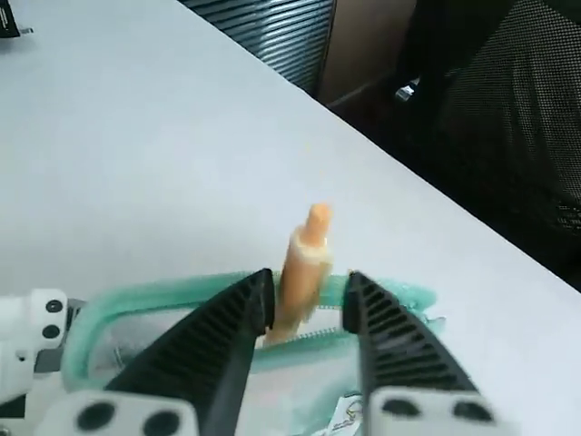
Operator: what is distance between the point at (287, 238) and the desk @ (127, 127)
In inches, please. Roughly is fine. Tell me briefly.
Robot: Estimated: 8 inches.
Operator: what is distance between the point at (213, 65) and the point at (320, 143)
In inches, please. Roughly is fine. Tell me briefly.
Robot: Estimated: 7 inches.
Operator: what is distance between the point at (73, 34) and the point at (404, 261)
In inches, please. Roughly is fine. Tell me briefly.
Robot: Estimated: 19 inches.
Operator: what is distance between the point at (209, 260) and the point at (242, 19)
In inches, please. Roughly is fine. Tell me briefly.
Robot: Estimated: 29 inches.
Operator: Of the two, the point at (242, 19) and the point at (287, 238), which is closest to the camera? Tell me briefly.
Robot: Closer: the point at (287, 238)
